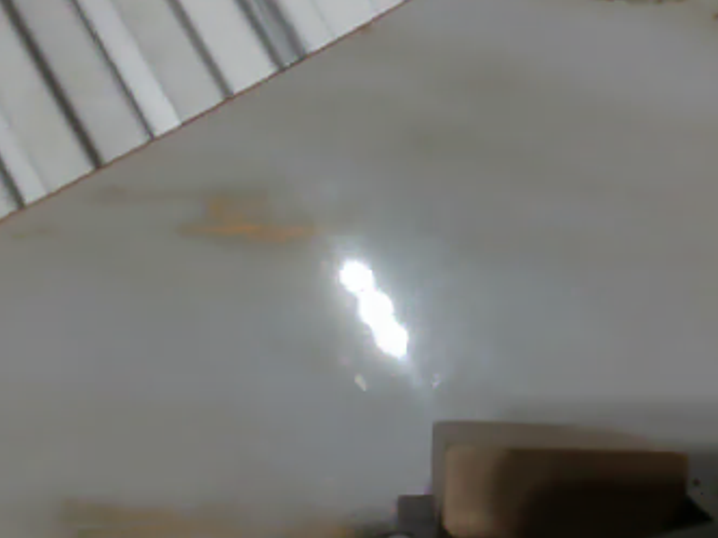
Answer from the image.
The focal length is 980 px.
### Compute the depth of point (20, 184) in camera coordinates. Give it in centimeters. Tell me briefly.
Around 30 centimetres.

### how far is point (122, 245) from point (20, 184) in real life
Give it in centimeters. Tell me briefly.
About 4 centimetres.

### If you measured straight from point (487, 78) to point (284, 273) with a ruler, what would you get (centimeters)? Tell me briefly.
About 8 centimetres, straight-line.

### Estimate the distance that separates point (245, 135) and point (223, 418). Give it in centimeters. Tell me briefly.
~8 centimetres

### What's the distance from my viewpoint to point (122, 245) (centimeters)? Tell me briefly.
I'd say 29 centimetres.

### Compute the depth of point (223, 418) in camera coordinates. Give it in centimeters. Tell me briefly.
Looks like 28 centimetres.

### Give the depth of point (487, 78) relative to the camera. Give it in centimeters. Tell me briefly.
Depth: 29 centimetres.

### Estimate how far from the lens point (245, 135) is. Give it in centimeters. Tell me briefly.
It's roughly 29 centimetres from the lens.

